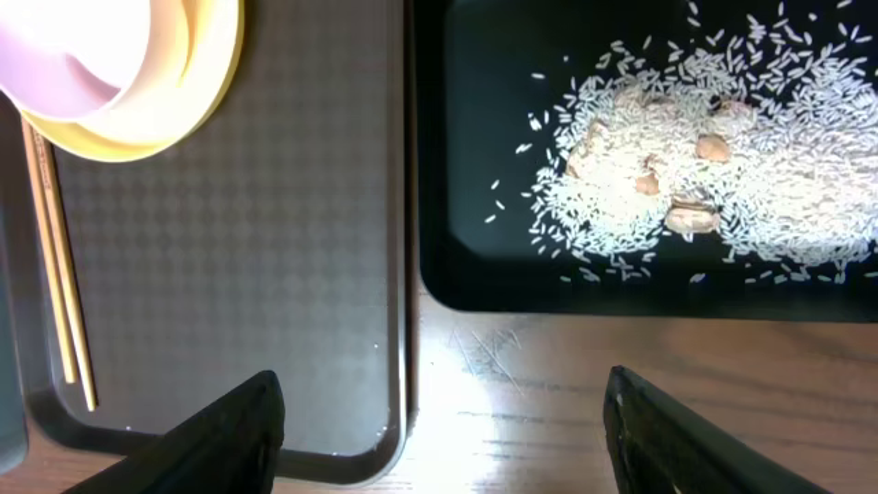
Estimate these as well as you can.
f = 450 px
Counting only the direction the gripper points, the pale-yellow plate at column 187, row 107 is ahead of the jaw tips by 22.6 centimeters.
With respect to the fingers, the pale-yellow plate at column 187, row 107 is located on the left.
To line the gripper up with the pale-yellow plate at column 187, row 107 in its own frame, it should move 16.3 centimeters to the left and 3.3 centimeters up.
